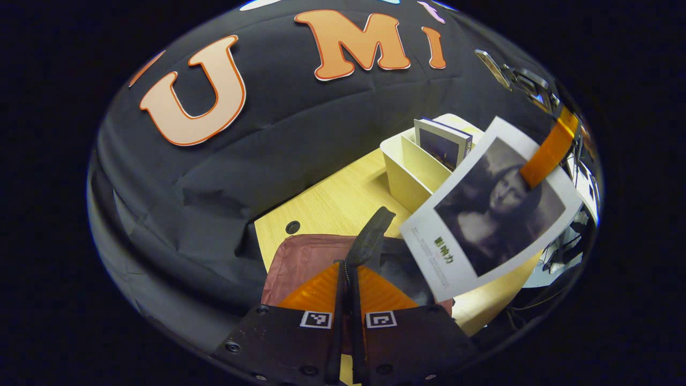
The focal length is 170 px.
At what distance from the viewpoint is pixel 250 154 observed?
42.2cm

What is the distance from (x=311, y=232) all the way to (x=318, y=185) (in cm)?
22.9

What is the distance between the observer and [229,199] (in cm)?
49.3

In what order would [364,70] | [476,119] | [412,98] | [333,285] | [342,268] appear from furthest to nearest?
[476,119] → [412,98] → [364,70] → [342,268] → [333,285]

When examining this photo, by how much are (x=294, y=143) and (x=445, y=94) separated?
2.594ft

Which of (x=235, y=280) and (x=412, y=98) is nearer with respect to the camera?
(x=235, y=280)

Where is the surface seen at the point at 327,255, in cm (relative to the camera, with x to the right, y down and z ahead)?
(-3.0, 14.6, 35.1)

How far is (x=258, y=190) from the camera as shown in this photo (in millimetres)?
530

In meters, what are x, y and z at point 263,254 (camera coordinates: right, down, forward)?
(-0.266, 0.229, 0.514)

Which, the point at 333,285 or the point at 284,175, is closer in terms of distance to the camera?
the point at 333,285

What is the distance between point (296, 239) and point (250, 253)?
11.62 inches

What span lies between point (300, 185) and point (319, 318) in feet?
1.922

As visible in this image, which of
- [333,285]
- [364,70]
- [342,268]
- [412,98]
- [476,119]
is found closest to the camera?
[333,285]

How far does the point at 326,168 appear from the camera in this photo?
0.617m

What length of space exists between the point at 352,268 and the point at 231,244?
531 millimetres

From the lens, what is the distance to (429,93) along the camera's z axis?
544 millimetres

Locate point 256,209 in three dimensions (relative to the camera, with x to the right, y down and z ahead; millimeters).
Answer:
(-320, 59, 593)

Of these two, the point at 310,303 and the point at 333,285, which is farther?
the point at 333,285

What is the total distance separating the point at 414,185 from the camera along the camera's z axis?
0.378 m

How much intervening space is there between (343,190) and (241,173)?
353 mm

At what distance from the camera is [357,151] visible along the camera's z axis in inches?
25.19

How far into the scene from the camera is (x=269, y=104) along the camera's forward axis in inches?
13.41

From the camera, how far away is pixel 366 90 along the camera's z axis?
0.439 meters
